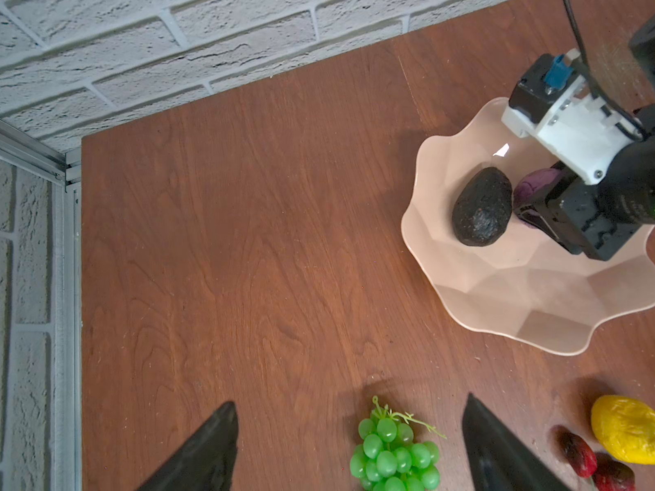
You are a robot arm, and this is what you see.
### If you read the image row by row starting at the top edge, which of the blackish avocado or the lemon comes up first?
the blackish avocado

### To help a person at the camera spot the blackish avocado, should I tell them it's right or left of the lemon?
left

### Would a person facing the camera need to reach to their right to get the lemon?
no

